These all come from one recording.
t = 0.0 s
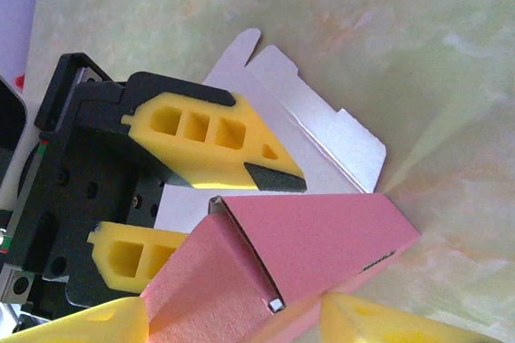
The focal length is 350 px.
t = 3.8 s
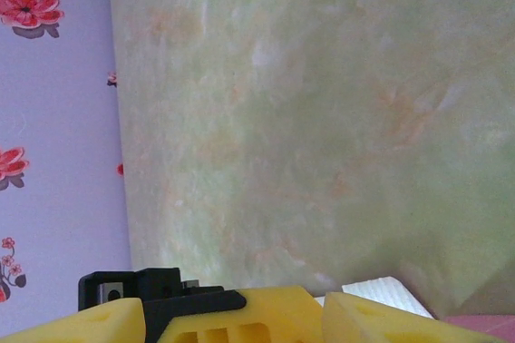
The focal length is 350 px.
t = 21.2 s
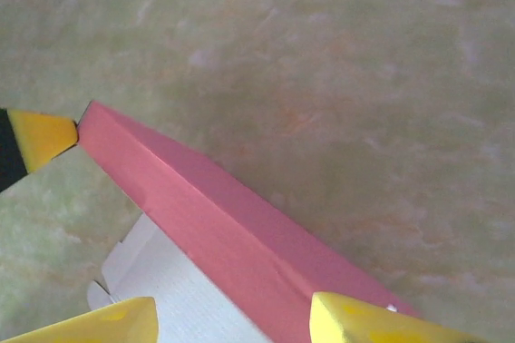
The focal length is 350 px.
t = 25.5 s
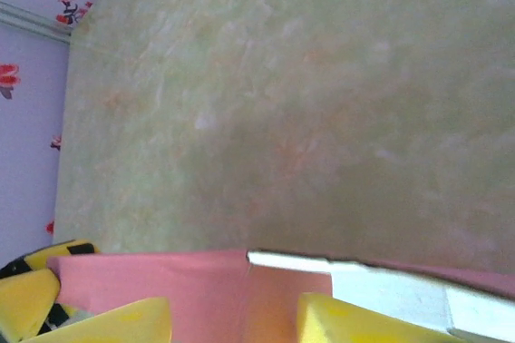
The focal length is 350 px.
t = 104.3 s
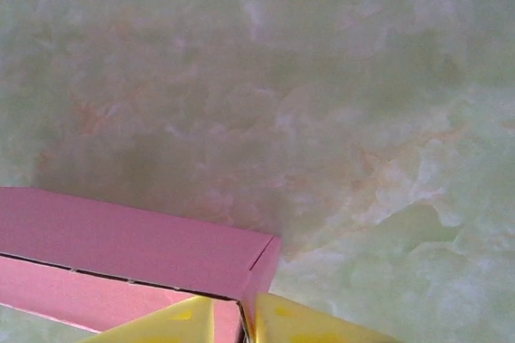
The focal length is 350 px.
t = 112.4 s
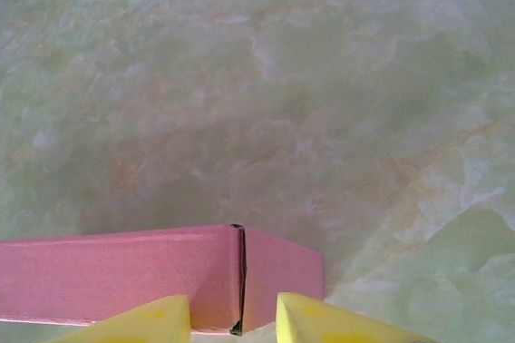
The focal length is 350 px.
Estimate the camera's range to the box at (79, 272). 0.114 m
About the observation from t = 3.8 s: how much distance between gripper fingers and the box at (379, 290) 0.100 m
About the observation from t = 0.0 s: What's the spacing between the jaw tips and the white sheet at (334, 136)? 0.137 m
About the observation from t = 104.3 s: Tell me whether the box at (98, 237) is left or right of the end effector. left
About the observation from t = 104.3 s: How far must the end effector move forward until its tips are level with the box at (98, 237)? 0.060 m
